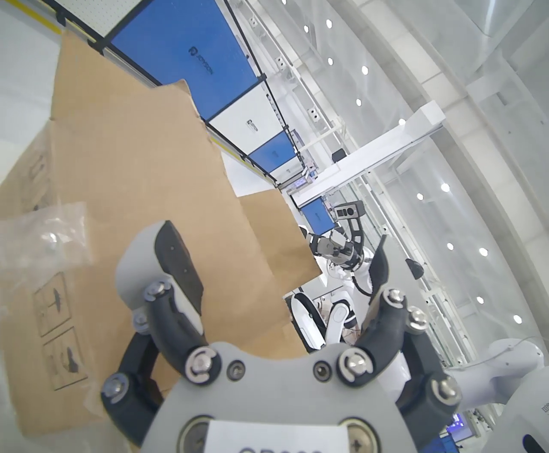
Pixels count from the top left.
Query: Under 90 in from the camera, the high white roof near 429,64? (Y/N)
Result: N
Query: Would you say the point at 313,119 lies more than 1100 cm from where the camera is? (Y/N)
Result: N
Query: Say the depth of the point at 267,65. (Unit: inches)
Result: 234.9 in
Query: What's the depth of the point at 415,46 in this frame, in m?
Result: 4.094 m
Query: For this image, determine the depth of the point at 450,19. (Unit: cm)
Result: 335.7 cm
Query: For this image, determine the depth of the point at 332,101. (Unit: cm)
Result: 619.9 cm
